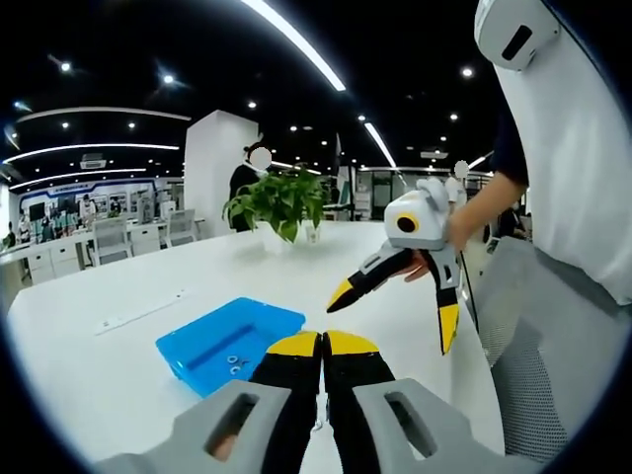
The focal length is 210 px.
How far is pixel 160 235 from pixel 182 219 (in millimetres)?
381

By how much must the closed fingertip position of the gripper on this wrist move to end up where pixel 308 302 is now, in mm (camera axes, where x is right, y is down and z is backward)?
(-27, 71, -287)

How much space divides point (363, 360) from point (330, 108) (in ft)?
13.554

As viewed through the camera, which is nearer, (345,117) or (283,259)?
(283,259)

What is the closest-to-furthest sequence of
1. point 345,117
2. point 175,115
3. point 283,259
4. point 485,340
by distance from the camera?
point 485,340
point 283,259
point 175,115
point 345,117

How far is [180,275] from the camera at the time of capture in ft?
1.678

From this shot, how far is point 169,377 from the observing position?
0.162 meters

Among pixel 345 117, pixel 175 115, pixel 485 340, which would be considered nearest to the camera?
pixel 485 340

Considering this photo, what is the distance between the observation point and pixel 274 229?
0.686 metres

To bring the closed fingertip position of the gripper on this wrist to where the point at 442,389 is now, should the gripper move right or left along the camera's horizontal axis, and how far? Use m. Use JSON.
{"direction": "right", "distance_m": 0.135}

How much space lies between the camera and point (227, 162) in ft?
9.513

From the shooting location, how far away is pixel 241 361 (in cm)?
22.1

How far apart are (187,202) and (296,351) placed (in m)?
3.762

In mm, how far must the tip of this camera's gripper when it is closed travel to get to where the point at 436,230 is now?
172

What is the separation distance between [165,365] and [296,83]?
3505 mm

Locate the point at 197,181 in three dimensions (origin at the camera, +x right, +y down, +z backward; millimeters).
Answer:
(-1994, -911, -2859)

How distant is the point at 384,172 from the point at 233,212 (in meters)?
5.208

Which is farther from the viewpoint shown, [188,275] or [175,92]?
[175,92]

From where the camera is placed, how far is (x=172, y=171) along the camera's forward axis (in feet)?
15.315

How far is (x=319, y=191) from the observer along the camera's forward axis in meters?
0.755

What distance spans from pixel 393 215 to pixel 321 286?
0.296 metres

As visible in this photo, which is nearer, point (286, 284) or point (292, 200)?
point (286, 284)

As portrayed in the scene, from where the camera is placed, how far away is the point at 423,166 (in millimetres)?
5007

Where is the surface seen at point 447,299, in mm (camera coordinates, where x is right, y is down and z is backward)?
(129, 63, -176)

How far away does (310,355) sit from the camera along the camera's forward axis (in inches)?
3.25

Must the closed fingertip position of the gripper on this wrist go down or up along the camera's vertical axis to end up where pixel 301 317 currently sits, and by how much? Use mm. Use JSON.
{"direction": "down", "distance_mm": 46}

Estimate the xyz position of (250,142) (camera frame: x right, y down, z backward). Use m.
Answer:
(-1.251, -1.693, -3.302)
